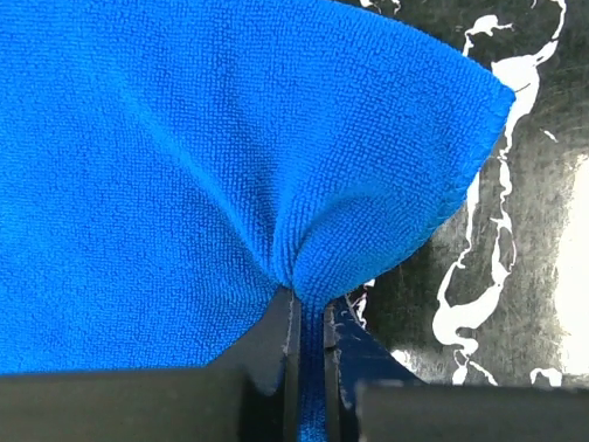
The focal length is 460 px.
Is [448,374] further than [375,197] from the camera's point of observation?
Yes

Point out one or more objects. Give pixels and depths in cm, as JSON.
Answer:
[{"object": "blue towel", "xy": [181, 167], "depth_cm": 14.0}]

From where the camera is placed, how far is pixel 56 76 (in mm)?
142

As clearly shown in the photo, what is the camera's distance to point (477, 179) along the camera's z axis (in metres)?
0.140

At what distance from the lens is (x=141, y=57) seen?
0.135 metres

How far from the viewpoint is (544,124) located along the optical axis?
134mm

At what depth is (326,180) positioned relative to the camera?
0.124m

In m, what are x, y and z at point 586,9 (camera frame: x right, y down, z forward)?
(0.084, -0.061, 0.128)

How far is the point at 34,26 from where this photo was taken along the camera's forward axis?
140 millimetres

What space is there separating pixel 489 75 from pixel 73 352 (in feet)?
0.507

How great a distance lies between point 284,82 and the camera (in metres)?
0.130

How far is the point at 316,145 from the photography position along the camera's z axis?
0.127 m

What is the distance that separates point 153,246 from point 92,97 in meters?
0.048

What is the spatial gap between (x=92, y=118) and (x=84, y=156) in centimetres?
1.2

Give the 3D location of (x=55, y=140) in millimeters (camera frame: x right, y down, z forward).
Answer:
(-73, -24, 145)

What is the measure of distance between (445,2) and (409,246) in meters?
0.072

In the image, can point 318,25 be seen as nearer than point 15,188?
Yes
